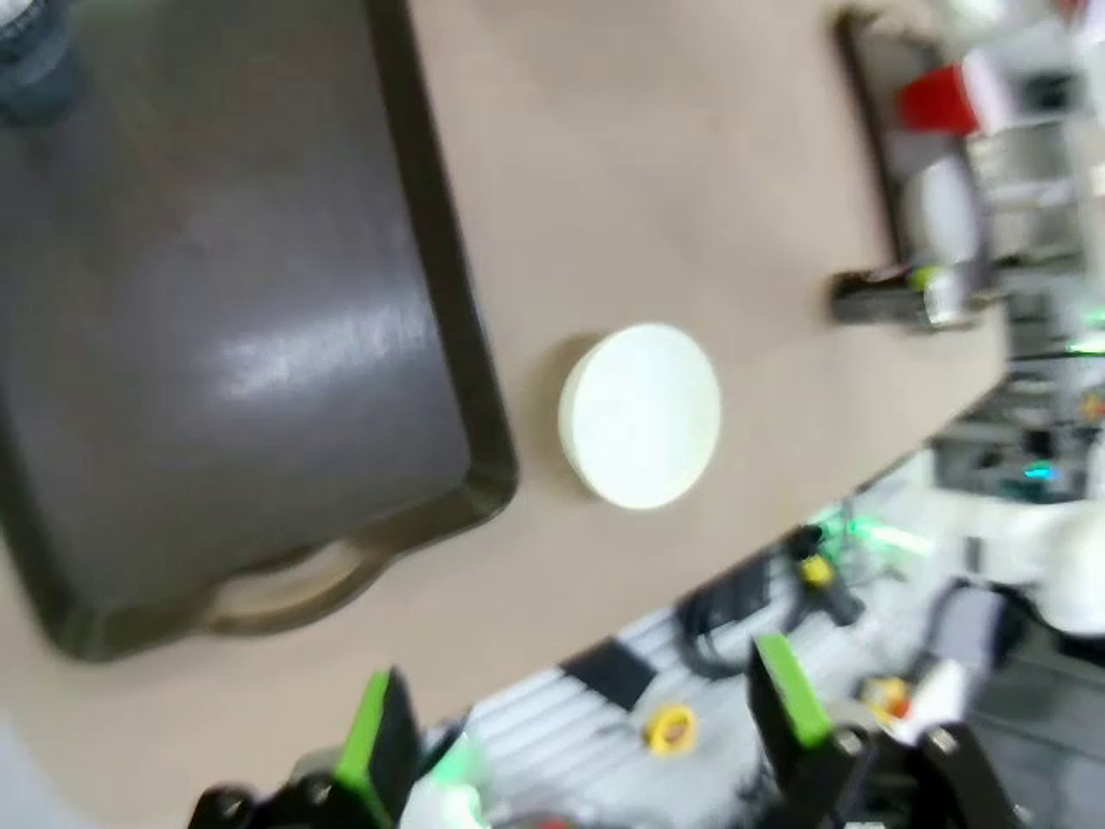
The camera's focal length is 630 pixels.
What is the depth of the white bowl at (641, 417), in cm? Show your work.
True size: about 11.0 cm
Edge pixels: (639, 323), (639, 508)
Size in the image = 508 - 323 = 185 px
Depth = focal length * true size / size in the image = 630 * 11.0 / 185 = 37.5 cm
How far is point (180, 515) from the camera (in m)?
0.28
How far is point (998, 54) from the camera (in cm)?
228.6
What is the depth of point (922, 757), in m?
0.08
